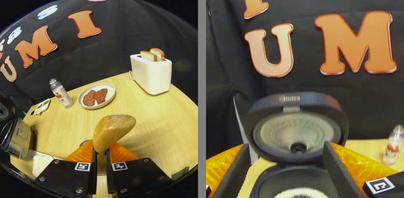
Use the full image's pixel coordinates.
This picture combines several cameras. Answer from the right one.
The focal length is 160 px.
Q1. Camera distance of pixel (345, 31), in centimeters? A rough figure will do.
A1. 66 centimeters

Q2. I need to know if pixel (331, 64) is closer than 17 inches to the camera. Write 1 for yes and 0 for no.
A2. 0

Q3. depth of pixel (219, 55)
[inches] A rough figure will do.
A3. 37 inches

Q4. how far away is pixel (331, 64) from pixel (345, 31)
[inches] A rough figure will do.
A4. 8 inches

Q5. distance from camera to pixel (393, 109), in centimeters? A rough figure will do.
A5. 70 centimeters

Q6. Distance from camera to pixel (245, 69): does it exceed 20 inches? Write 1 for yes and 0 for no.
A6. 1

